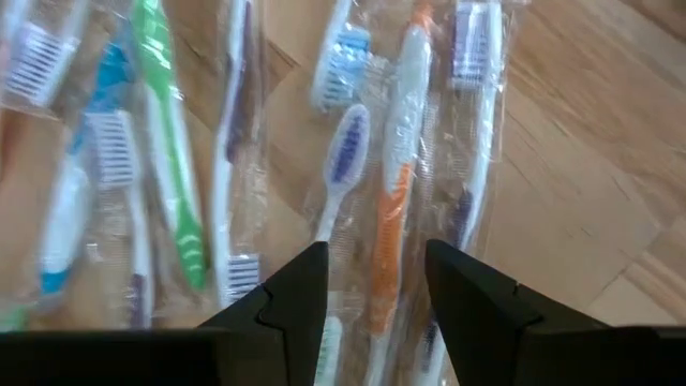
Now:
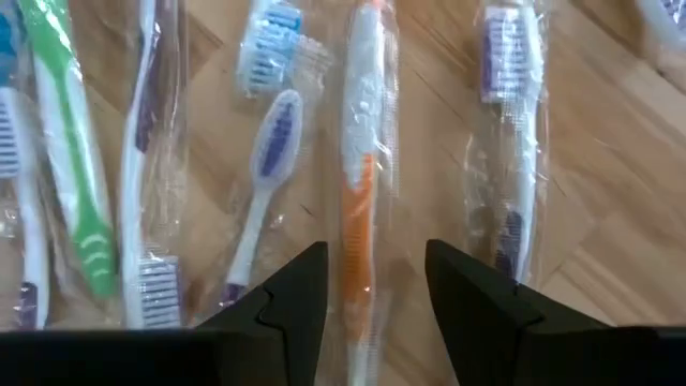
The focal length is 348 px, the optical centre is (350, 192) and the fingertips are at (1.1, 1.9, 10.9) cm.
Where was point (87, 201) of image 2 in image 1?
[184, 205]
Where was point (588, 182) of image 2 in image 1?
[654, 186]
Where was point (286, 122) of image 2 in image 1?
[355, 133]
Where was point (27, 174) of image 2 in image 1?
[137, 182]
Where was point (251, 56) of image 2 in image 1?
[325, 75]
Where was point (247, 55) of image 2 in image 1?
[321, 74]
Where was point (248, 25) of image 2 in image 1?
[322, 47]
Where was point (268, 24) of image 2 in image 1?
[339, 45]
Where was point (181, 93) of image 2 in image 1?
[262, 110]
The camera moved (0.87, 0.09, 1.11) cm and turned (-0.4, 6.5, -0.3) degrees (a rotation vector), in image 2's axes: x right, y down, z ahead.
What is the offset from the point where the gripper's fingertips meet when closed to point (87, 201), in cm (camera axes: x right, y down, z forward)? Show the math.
In image 1: (184, 205)
Lens distortion: small
Corrected for the turn = (184, 205) rotated by (0.4, -6.5, 0.3) degrees = (133, 202)
Disparity in x = 133 - 87 = 46 px
Pixels from centre = 133 - 350 = -217 px
Depth = (focal length × move right - pixels from centre × move ahead) / disparity = (348 × 0.87 - (-217) × 1.11) / 46 = (302.76 - (-240.87)) / 46 = 543.63 / 46 = 11.8 cm
Right of the camera ≈ -9.1 cm
Down from the camera ≈ 0.3 cm
From the fingertips = (right, down, depth) - fingertips = (-9.1, 0.3, 11.8) - (1.1, 1.9, 10.9) = (-10.2, -1.6, 0.9) cm
Between the fingers? no
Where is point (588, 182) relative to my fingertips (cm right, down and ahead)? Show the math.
In image 1: (654, 186)
Lens distortion: small
Corrected for the turn = (654, 186) rotated by (0.4, -6.5, 0.3) degrees = (590, 186)
Disparity in y = 186 - 182 = 4 px, too small to triangulate
Depth ≈ 10.7 cm
Right of the camera = (x - centre x) × depth / focal length = (588 - 350) × 10.7 / 348 = 7.3 cm
Down from the camera = (y - centre y) × depth / focal length = (182 - 192) × 10.7 / 348 = -0.3 cm
From the fingertips = (right, down, depth) - fingertips = (7.3, -0.3, 10.7) - (1.1, 1.9, 10.9) = (6.2, -2.2, -0.2) cm
Between the fingers? no
